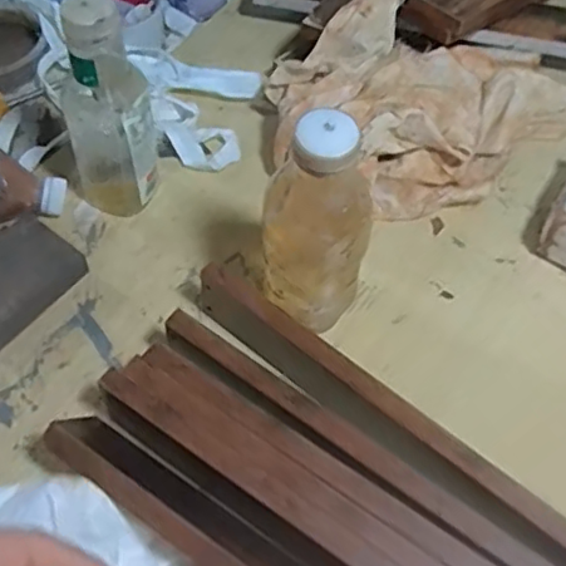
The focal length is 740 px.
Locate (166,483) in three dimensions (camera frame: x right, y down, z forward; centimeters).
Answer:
(-8.2, 13.8, 53.8)

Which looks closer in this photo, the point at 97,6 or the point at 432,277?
the point at 97,6

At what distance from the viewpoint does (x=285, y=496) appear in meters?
0.475

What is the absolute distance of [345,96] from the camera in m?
0.638

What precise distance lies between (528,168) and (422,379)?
247 mm

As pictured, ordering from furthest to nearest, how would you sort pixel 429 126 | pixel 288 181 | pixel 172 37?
pixel 172 37
pixel 429 126
pixel 288 181

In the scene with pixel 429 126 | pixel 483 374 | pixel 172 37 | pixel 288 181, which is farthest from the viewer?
pixel 172 37

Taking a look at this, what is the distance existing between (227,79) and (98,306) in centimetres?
27.9

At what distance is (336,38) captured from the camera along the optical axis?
667 millimetres

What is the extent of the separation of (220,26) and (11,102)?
246 mm

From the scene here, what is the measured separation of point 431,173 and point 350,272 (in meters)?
0.185

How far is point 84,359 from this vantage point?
1.940 ft

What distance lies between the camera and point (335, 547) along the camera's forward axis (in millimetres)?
463

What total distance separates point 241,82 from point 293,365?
1.088 ft

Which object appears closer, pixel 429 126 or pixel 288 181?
pixel 288 181

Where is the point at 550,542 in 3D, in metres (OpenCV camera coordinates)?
(0.157, 0.150, 0.468)

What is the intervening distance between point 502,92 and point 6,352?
0.496 metres

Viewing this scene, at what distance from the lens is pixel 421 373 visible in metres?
0.583

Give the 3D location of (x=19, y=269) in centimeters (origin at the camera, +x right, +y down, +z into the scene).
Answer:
(-21.7, -1.2, 60.5)

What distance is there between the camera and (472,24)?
26.67 inches

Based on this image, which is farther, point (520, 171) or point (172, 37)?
point (172, 37)

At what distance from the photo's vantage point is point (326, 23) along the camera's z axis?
670 millimetres

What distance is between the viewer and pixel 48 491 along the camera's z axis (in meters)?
0.439
